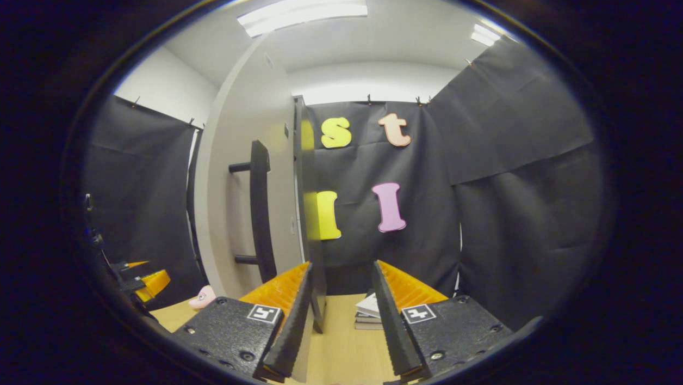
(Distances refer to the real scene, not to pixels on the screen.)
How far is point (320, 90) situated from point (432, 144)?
1.074m

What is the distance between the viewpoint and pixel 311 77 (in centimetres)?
133.9

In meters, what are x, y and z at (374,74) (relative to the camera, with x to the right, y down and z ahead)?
(0.306, -1.236, 1.242)

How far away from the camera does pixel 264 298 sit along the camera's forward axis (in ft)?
0.269

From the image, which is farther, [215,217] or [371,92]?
[371,92]

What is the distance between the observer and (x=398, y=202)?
105.5 centimetres

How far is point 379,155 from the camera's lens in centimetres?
112.6

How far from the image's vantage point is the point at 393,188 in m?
1.070

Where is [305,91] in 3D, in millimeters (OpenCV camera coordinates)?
(-328, -1042, 1323)

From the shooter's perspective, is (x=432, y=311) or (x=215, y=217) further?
(x=215, y=217)

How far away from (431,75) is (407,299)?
1.775 meters

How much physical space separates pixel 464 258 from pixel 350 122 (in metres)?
1.352

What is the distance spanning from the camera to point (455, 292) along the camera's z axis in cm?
88.9

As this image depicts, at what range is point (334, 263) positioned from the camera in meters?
0.998

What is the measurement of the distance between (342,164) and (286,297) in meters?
1.080

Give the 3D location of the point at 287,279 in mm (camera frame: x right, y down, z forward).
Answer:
(-41, 74, 112)

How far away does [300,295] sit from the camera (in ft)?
0.298

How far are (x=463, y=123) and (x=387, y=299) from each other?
3.811 ft

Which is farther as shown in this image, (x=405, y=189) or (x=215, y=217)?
(x=405, y=189)

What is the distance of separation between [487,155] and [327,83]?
1.433 m

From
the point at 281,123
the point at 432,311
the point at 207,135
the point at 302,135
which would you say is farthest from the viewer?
the point at 302,135

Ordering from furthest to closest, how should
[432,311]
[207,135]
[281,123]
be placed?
[281,123] → [207,135] → [432,311]

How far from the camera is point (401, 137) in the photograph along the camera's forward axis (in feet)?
3.704
